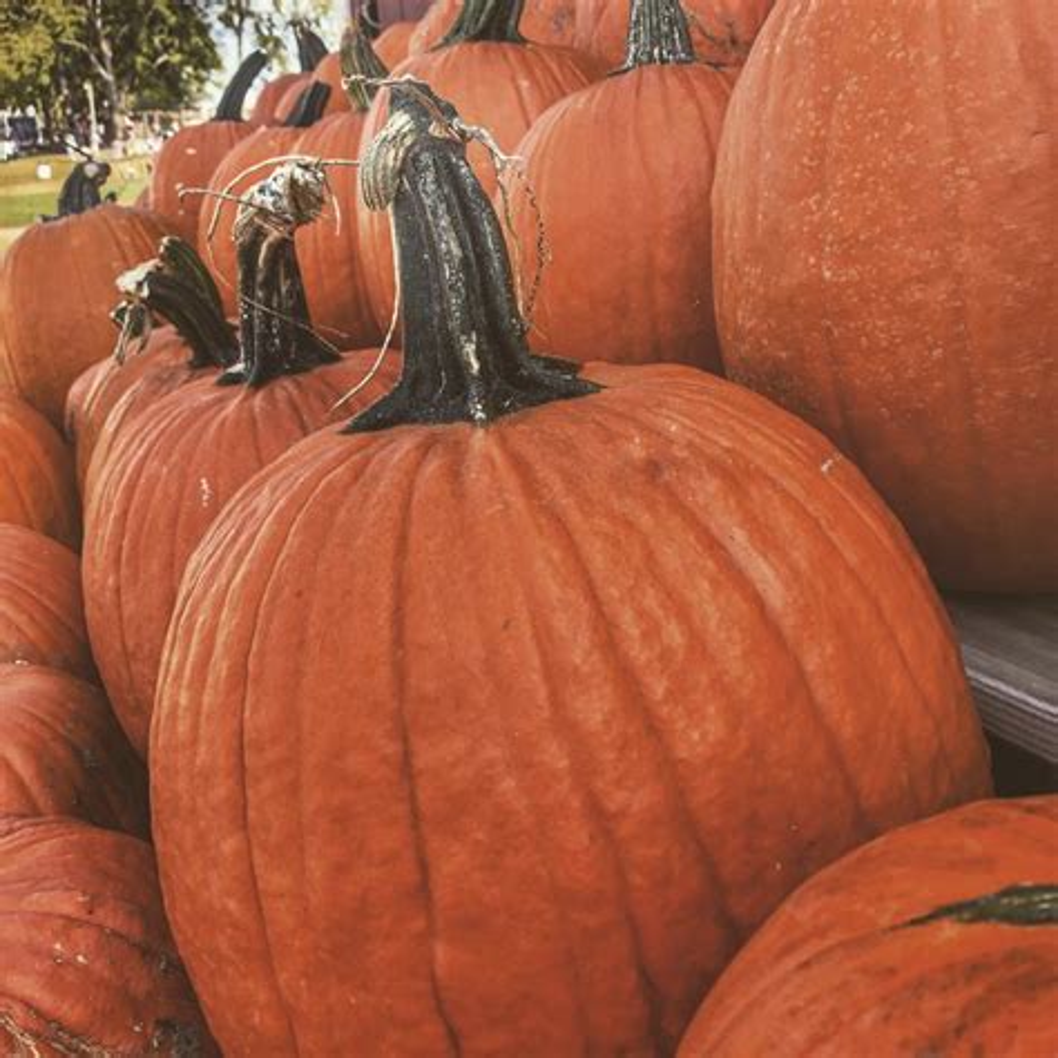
(1) What is the maximum extent of the thick green stem at x=449, y=280?
A: 0.062 metres
B: 0.121 metres
C: 0.032 metres
Solution: B
(2) What depth would a depth sensor at the camera report for the pumpkin at x=204, y=451?
A: 0.865 metres
B: 0.130 metres
C: 0.460 metres
D: 0.244 metres
Solution: A
(3) how far away is the thick green stem at x=449, y=280 from the camera in this shot
A: 0.661 metres
B: 0.155 metres
C: 0.320 metres
Solution: A
